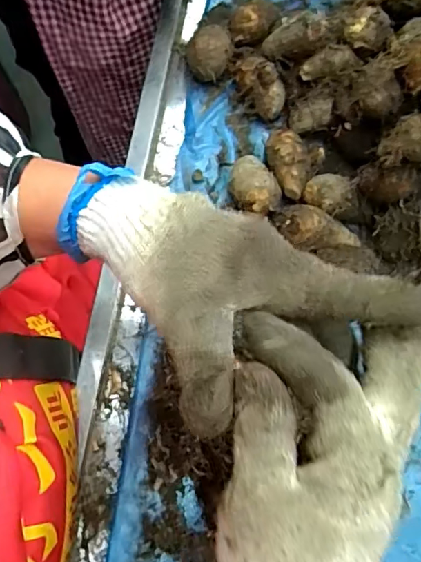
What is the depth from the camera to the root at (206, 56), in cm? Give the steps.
Edge pixels: (209, 24), (209, 81)
Real span parallel to the image plane ~ 5.8 cm
Span in pixels = 81 - 24 = 57 px
Focal length ~ 520 px
Depth = focal length * real span / span in pixels = 520 * 5.8 / 57 = 52.9 cm
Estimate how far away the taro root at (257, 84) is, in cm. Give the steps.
Edge pixels: (246, 57), (275, 119)
Real span parallel to the image plane ~ 6.8 cm
Span in pixels = sqrt((275 - 246)**2 + (119 - 57)**2) = 68 px
Depth = focal length * real span / span in pixels = 520 * 6.8 / 68 = 52.0 cm
